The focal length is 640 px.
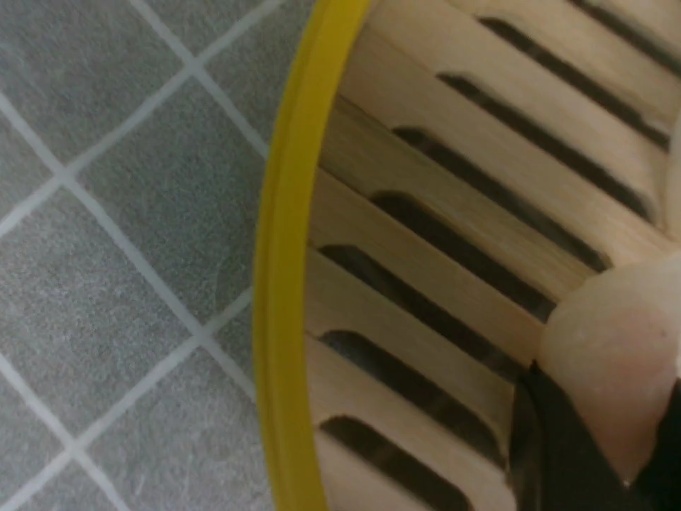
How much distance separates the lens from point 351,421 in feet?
0.414

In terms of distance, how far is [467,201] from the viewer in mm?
129

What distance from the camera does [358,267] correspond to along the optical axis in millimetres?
128

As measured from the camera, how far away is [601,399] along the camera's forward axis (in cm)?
10.7

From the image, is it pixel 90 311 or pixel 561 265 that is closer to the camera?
pixel 561 265

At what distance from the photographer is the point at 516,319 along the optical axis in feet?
0.421

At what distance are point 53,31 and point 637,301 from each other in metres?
0.140

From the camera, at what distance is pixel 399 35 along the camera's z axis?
13.0 centimetres

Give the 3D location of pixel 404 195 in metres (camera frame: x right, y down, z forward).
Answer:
(0.013, -0.012, 0.129)

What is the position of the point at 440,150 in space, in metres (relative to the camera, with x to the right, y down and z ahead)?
(0.020, -0.021, 0.130)

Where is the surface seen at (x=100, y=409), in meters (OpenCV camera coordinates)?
(-0.056, 0.036, 0.149)

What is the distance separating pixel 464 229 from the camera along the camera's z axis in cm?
12.9

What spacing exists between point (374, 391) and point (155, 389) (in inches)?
2.17

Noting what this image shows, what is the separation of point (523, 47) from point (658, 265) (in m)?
0.051

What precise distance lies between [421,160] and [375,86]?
17 mm

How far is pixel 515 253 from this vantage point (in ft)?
0.423

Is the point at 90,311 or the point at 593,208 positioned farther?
the point at 90,311

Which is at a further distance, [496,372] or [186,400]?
[186,400]

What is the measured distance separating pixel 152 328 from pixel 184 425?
0.024m

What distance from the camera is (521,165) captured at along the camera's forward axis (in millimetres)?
130
